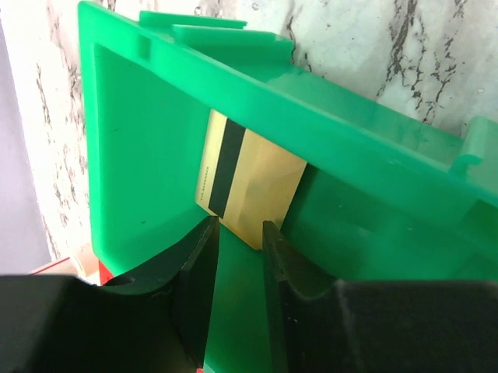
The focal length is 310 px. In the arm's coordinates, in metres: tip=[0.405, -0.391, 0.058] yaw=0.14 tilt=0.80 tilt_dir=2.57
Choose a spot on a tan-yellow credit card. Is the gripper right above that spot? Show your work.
Tan-yellow credit card: pixel (250, 176)
Where the gripper would land: (259, 215)
Error right in the image ≈ -0.006 m
Error up in the image ≈ 0.020 m
Image right, in the arm's axes = (cos(yaw), sin(yaw)) = (cos(0.14), sin(0.14)) = (0.990, 0.140)
Image up, in the arm's axes = (-sin(yaw), cos(yaw)) = (-0.140, 0.990)
Move = error right × image right + error up × image up = -0.006 × (0.990, 0.140) + 0.020 × (-0.140, 0.990) = (-0.009, 0.019) m
Target = tip + move = (0.405, -0.391) + (-0.009, 0.019) = (0.396, -0.372) m
Length of the move = √((-0.009)² + 0.019²) = 0.021 m
Lined up (within 0.02 m)? 0.021 ≥ 0.02, so no
